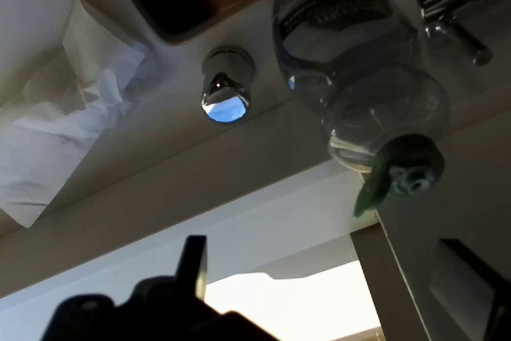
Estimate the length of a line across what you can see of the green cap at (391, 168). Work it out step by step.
Actual span ≈ 2.4 cm
Edge pixels: (383, 146), (401, 194)
Span in the image = √((401 - 383)² + (194 - 146)²) = 51 px
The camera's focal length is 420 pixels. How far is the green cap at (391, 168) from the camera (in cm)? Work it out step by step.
Depth = focal length × actual span / span in the image = 420 × 2.4 / 51 = 19.8 cm
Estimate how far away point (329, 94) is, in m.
0.23
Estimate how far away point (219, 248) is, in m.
0.40
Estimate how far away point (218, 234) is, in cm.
38.2
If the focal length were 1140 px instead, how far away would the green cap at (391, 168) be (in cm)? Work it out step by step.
Depth = focal length × actual span / span in the image = 1140 × 2.4 / 51 = 53.6 cm
